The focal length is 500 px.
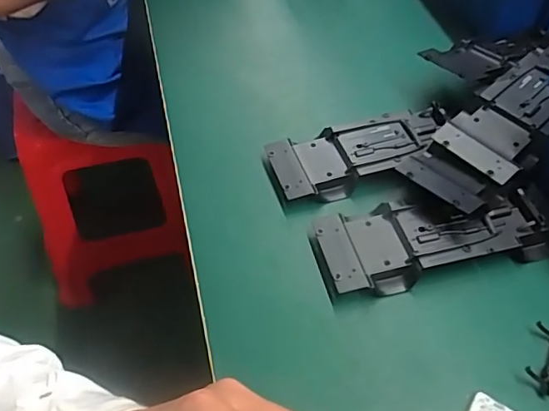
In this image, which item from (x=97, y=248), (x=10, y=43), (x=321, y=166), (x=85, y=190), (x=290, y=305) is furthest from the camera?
(x=85, y=190)

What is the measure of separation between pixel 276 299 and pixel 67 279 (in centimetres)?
86.9

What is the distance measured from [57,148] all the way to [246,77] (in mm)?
505

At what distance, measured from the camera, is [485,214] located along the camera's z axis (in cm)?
40.5

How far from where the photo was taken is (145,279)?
1.149 metres

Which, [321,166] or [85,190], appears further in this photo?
[85,190]

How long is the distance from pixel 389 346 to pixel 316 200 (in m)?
0.143

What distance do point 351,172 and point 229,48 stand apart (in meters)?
0.244

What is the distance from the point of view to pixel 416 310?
374 mm

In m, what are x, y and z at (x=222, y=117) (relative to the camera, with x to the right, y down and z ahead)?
(-0.053, -0.089, 0.507)

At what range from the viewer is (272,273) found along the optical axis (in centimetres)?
40.3

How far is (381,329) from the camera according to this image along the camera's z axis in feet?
1.193

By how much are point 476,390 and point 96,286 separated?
0.965m

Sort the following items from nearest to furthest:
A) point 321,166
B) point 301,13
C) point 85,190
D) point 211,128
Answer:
point 321,166
point 211,128
point 301,13
point 85,190

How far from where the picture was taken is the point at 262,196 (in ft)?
1.481

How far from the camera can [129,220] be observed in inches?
54.91

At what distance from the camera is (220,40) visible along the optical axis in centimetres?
60.7

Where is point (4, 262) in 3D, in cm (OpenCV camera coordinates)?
(-72.4, 15.3, 135.0)

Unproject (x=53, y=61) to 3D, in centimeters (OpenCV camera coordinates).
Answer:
(-32.6, -21.3, 74.2)

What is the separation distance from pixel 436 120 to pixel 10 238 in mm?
1268

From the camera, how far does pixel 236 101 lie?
1.715 ft

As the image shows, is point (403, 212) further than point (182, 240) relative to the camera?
No

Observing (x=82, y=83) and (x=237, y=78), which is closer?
(x=237, y=78)
